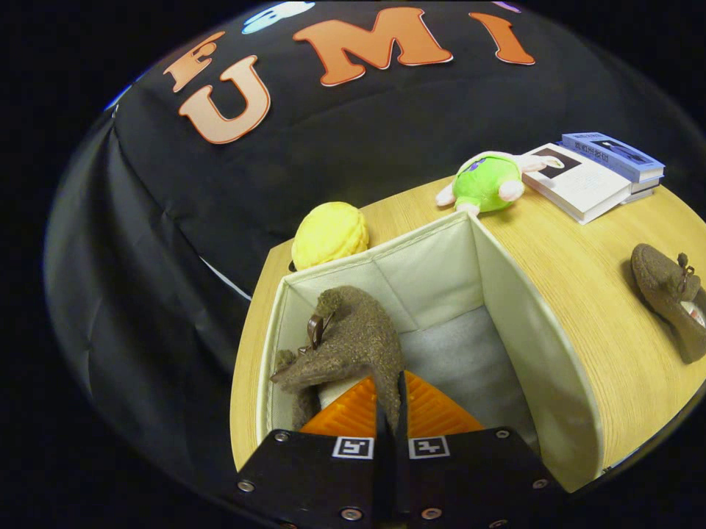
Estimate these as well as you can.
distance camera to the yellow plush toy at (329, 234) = 41.7 centimeters.
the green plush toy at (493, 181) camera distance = 31.5 centimeters.
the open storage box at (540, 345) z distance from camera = 11.0 centimeters.
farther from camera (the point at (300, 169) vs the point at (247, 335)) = The point at (300, 169).
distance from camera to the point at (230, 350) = 78.7 centimeters.
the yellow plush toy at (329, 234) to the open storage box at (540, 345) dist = 36.5 centimeters.
